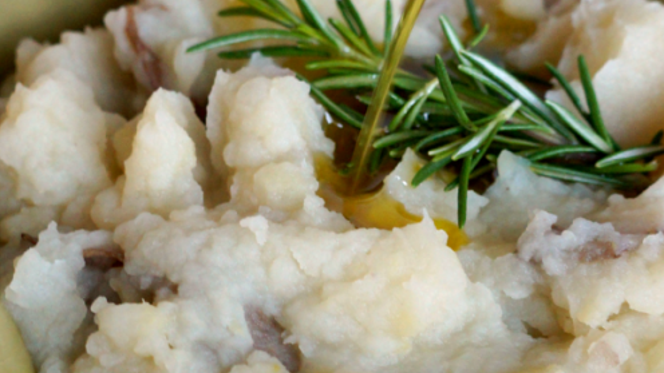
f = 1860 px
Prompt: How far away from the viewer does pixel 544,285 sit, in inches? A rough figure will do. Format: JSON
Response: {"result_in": 13}

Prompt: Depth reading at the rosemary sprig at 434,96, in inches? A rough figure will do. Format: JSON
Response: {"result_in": 15}

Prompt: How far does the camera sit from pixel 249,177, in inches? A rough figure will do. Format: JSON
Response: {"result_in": 14}

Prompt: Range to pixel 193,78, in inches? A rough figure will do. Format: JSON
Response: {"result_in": 15}

